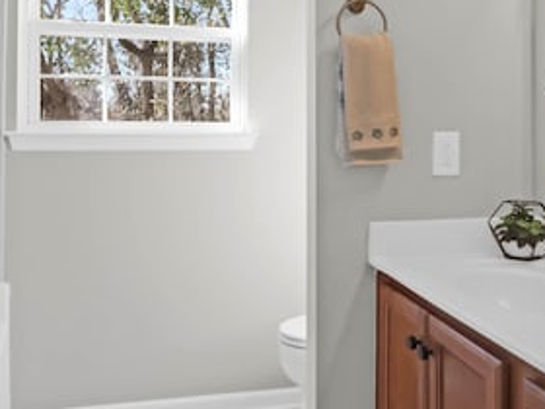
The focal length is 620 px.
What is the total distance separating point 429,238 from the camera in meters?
1.89

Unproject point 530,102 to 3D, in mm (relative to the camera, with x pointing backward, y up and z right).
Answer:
(-1919, 329, 831)

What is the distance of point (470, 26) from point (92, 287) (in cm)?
189

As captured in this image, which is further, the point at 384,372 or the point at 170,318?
the point at 170,318

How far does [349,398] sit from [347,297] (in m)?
0.31

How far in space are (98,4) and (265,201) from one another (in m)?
1.15

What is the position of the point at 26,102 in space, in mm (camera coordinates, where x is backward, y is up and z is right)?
(-2724, 443, -1041)

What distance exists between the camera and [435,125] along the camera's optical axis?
188cm

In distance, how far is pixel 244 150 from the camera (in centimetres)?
283

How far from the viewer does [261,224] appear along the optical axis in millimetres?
2888

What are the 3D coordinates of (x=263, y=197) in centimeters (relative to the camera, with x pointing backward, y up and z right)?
(-287, 4, -3)

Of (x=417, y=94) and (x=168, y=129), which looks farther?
(x=168, y=129)

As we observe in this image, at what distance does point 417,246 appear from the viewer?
189cm

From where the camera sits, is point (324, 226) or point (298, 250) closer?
point (324, 226)

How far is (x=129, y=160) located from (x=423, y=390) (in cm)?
171

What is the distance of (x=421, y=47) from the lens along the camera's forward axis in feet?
6.06

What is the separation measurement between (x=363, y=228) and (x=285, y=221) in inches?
41.3

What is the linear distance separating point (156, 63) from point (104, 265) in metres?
0.93

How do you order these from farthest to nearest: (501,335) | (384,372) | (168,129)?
(168,129)
(384,372)
(501,335)

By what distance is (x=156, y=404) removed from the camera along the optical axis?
112 inches

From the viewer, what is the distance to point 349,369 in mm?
1906

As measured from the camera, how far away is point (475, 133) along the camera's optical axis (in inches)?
75.1

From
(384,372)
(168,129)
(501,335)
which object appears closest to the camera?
(501,335)
